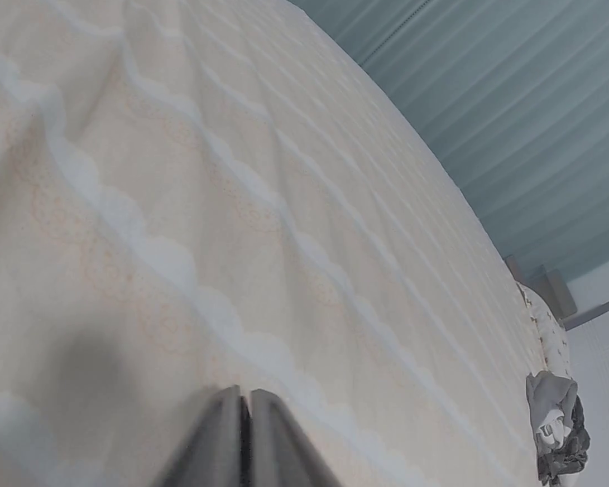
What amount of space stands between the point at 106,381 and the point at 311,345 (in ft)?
0.316

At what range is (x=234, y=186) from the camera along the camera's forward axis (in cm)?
15.2

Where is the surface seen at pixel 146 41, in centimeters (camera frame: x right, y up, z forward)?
(-10.2, 14.3, 15.5)

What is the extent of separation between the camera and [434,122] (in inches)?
51.11

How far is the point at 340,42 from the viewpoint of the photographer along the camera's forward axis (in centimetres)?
120.1

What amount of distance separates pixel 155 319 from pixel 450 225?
59.5 centimetres

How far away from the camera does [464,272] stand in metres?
0.474

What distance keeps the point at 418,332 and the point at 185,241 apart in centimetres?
20.8

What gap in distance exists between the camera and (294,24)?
61.6 cm

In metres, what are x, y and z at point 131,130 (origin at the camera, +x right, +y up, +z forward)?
(-0.079, 0.054, 0.114)

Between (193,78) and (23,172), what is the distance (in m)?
0.139

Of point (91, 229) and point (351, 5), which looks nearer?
point (91, 229)

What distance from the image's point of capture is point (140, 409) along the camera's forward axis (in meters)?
0.070

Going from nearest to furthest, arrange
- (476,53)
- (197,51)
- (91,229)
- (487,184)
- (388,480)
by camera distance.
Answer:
1. (91,229)
2. (388,480)
3. (197,51)
4. (476,53)
5. (487,184)

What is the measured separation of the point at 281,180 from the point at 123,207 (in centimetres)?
11.0

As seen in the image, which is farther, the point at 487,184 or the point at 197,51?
the point at 487,184

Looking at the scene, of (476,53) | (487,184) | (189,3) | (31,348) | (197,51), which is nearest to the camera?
(31,348)

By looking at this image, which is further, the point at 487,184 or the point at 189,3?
the point at 487,184

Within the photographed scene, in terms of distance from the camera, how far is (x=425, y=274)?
1.026ft

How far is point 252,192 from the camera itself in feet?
0.528

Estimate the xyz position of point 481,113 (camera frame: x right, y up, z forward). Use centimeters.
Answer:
(84.1, 58.9, 121.0)

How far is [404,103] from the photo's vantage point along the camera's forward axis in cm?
129.0
